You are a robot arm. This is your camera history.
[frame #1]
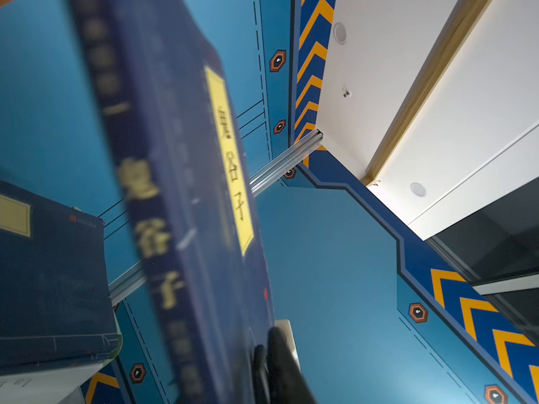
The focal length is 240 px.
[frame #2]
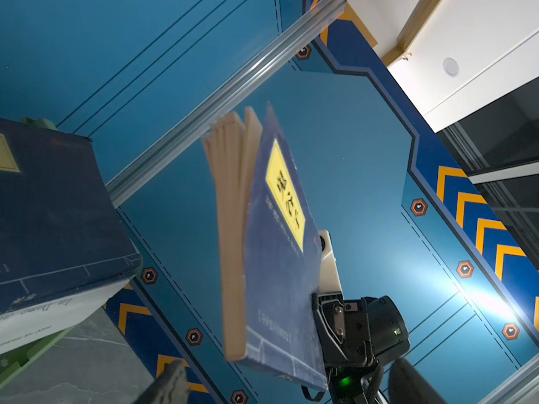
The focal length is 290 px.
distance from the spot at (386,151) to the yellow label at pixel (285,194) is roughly 0.640 m
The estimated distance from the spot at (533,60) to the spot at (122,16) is 1.967 m.
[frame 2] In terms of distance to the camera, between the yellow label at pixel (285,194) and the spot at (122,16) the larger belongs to the spot at (122,16).
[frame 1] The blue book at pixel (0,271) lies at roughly 0.141 m from the camera.
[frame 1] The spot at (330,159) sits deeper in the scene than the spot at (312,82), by 0.186 m.
